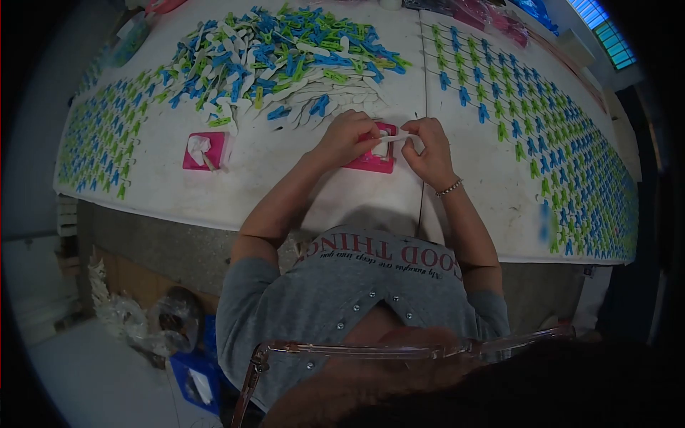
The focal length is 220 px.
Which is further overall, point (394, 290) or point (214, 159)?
point (214, 159)

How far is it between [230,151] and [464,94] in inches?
22.10

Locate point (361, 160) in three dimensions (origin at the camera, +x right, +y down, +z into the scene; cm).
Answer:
(4.5, -11.3, 40.7)

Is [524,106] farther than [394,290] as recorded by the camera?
Yes

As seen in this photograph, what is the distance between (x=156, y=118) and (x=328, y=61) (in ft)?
1.785

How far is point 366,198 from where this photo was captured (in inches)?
17.13

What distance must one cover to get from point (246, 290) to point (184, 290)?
147.3 cm

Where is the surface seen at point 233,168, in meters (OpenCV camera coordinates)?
(-0.231, -0.115, 0.440)

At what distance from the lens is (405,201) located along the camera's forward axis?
17.15 inches

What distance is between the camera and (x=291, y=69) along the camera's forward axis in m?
0.394

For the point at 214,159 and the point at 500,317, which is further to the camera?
the point at 214,159

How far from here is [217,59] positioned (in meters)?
0.357

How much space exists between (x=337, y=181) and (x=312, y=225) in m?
0.101

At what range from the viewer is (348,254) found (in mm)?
268

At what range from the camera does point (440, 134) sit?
31.5 cm

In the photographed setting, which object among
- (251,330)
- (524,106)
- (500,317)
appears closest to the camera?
(251,330)

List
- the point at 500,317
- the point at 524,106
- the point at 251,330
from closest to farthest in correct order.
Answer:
1. the point at 251,330
2. the point at 500,317
3. the point at 524,106

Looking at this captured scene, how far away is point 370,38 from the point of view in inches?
16.41

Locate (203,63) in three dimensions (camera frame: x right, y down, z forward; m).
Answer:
(-0.339, -0.396, 0.369)

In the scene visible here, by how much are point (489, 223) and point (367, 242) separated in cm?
33.9

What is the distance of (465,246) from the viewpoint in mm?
339

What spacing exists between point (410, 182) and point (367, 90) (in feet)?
0.737

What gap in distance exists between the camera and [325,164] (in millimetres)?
344
